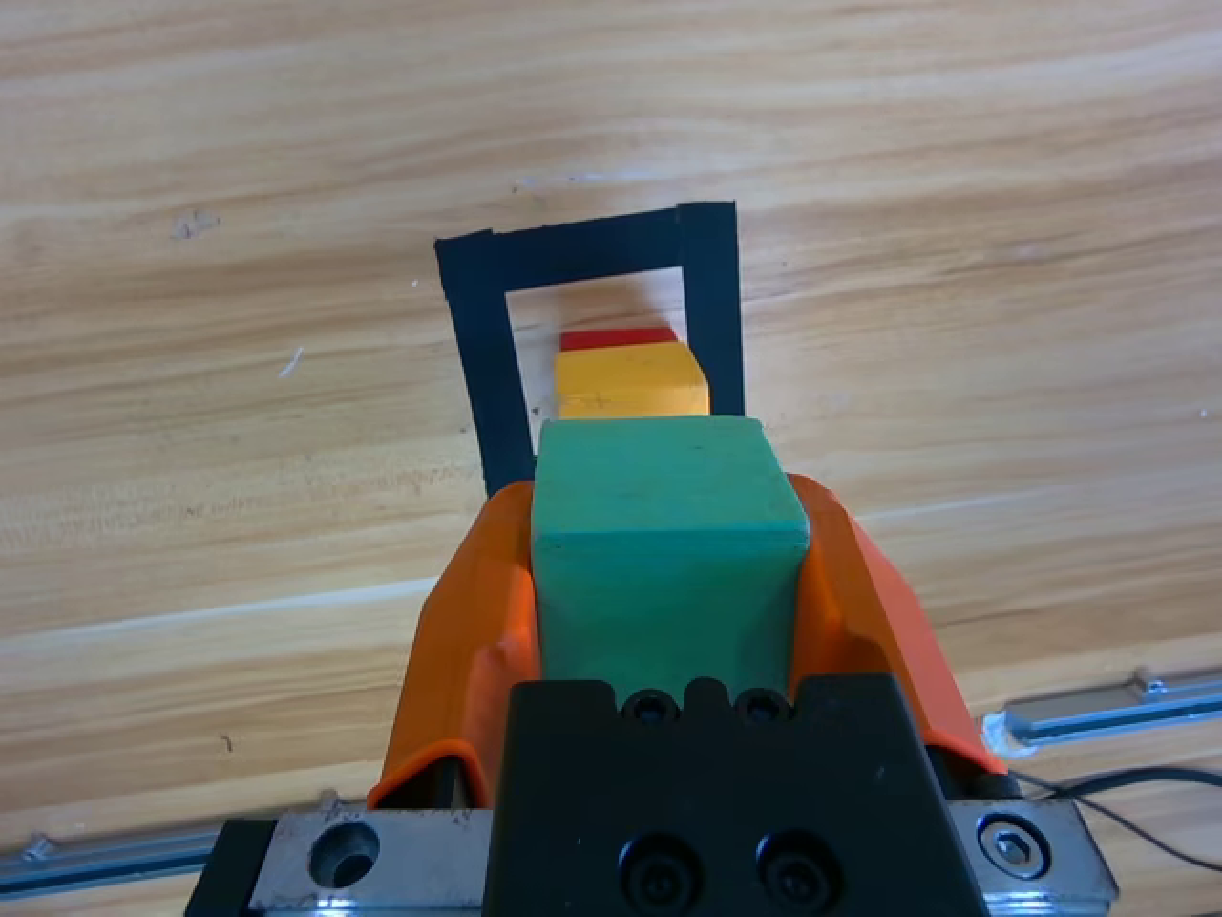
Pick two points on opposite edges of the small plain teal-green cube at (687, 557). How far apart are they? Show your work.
True span ≈ 4.0 cm
Opposite edges: (534, 563), (805, 554)
Apparent span = √((805 − 534)² + (563 − 554)²) = 271 px
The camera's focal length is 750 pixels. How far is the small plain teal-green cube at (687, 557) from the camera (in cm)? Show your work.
Distance = focal length × true span ÷ apparent span = 750 × 4.0 ÷ 271 = 11.1 cm
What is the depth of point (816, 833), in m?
0.06
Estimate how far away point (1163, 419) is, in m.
0.30
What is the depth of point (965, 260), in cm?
26.8
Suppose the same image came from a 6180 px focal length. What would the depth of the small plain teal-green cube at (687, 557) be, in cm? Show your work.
Distance = focal length × true span ÷ apparent span = 6180 × 4.0 ÷ 271 = 91.2 cm
